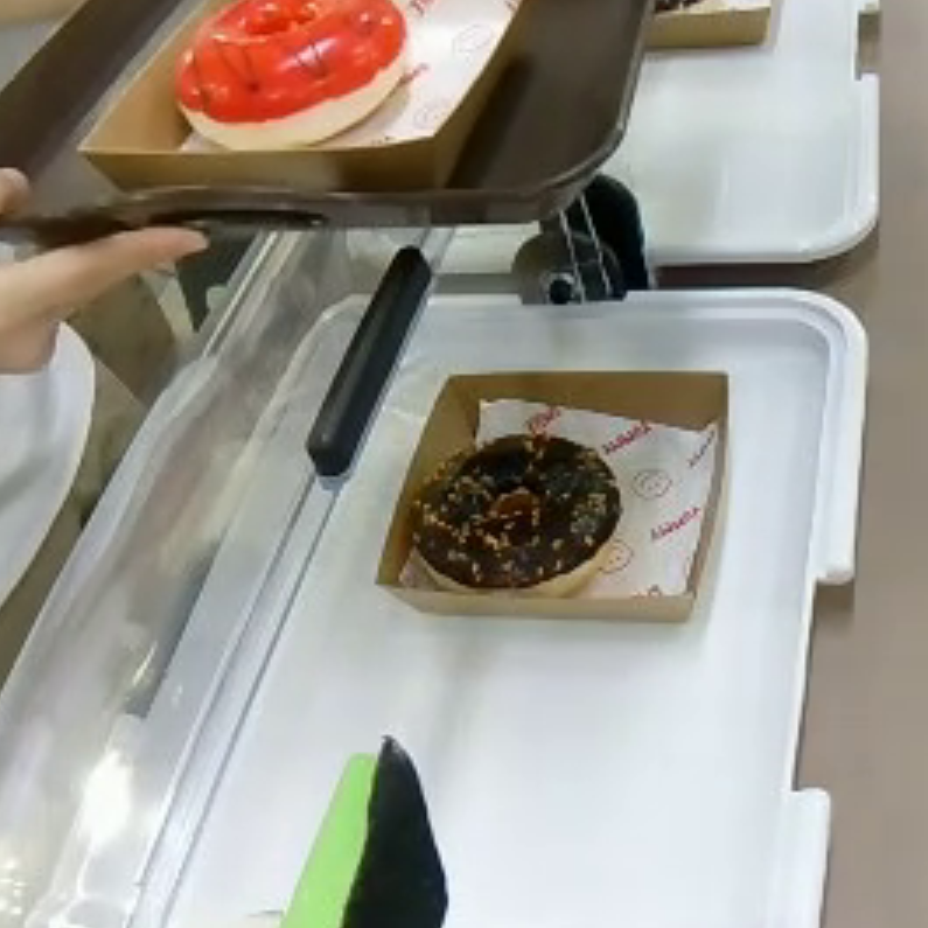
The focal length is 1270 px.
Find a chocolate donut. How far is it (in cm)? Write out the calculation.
Location: (513, 513)
Edge pixels: (407, 511), (621, 511)
Size in pixels = 621 - 407 = 214 px
Physical size: about 9.7 cm
Distance from the camera = focal length * physical size / size in pixels = 1270 * 9.7 / 214 = 57.6 cm
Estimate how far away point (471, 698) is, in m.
0.517
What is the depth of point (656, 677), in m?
0.511
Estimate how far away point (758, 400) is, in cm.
61.1
